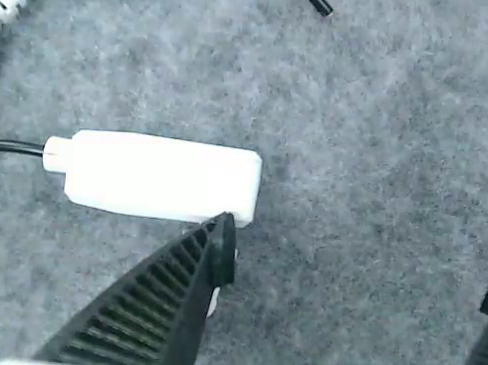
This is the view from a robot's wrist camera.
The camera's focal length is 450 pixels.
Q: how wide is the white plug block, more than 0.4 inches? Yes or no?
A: yes
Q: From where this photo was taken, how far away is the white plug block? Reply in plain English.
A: Estimated at 5.1 inches.
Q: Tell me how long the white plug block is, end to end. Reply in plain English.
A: close to 2.5 inches
